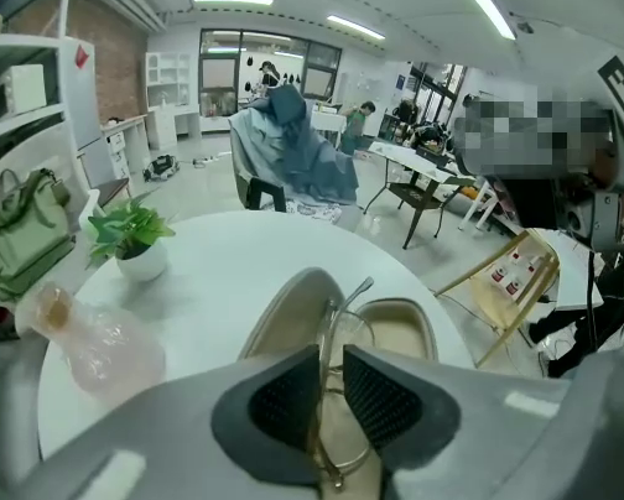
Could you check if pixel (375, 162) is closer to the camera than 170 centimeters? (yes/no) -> No
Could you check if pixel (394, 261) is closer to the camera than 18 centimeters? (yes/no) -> No
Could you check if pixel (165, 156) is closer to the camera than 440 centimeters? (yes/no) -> Yes
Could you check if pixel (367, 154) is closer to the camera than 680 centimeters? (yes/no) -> Yes
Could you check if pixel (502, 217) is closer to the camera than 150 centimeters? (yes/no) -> No
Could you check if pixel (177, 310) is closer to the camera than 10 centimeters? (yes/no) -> No
